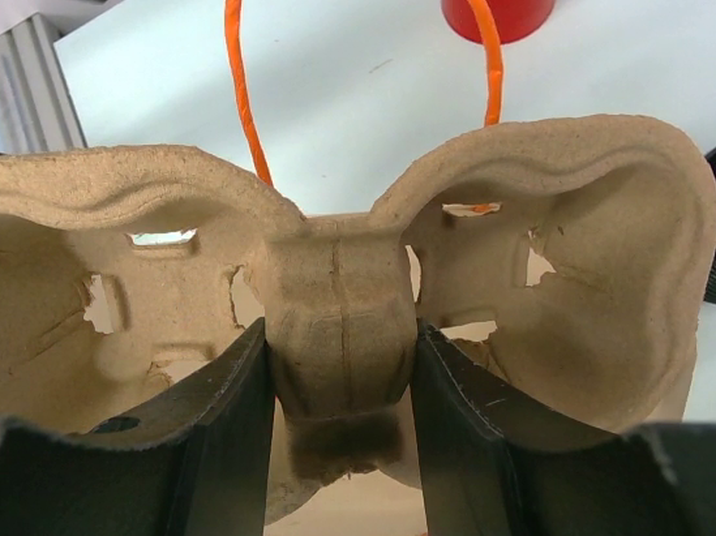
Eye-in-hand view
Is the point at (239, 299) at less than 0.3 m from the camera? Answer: Yes
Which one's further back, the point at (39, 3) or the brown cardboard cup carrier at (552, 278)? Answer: The point at (39, 3)
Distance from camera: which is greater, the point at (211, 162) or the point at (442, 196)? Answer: The point at (442, 196)
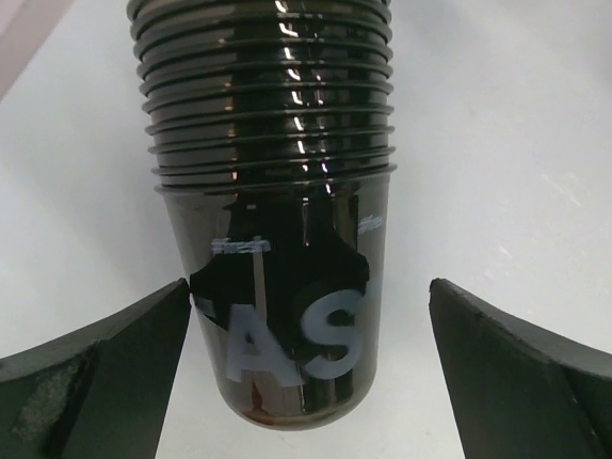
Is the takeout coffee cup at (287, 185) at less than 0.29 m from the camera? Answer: Yes
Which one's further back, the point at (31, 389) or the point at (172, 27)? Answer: The point at (172, 27)
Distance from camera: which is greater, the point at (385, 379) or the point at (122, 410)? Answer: The point at (385, 379)
